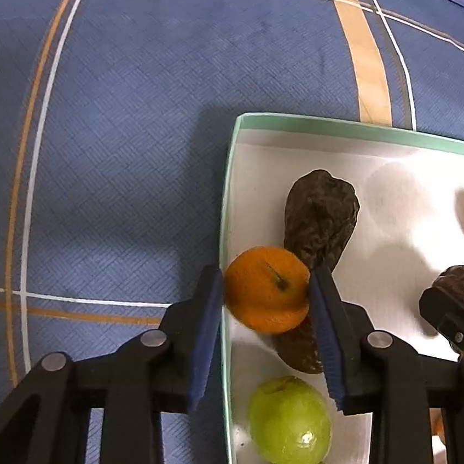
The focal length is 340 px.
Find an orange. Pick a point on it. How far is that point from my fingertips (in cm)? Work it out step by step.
Where the fingertips would meet: pixel (260, 272), depth ≈ 13.1 cm
Orange: pixel (266, 289), depth ≈ 11.7 cm
Ahead = object depth - fingertip depth = 11.7 - 13.1 = -1.4 cm
Right of the fingertips ≈ 0.2 cm
Down from the fingertips ≈ 0.3 cm
Total distance = √(ahead² + right² + down²) = √((-1.4)² + 0.2² + 0.3²) = 1.4 cm
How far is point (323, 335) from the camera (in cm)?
8.9
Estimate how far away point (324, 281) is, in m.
0.105
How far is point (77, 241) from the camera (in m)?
0.148
